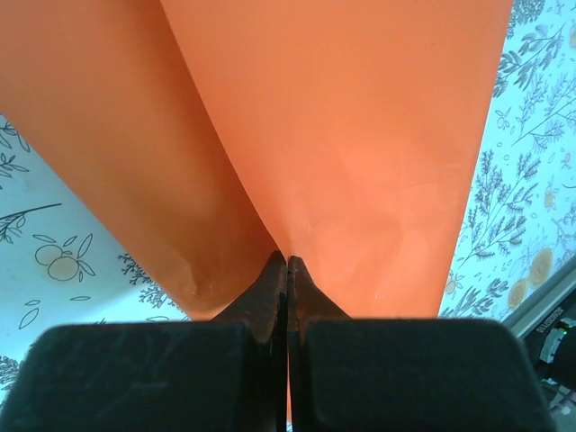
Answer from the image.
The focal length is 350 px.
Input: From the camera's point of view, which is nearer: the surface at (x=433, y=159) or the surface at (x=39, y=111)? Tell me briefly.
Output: Should be the surface at (x=39, y=111).
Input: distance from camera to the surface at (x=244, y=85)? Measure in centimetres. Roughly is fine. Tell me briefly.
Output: Estimated at 15 centimetres.
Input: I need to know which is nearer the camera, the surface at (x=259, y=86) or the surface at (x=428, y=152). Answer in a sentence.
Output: The surface at (x=259, y=86) is closer.
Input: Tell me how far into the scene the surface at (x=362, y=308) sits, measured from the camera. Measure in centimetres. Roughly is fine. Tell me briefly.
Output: About 20 centimetres from the camera.
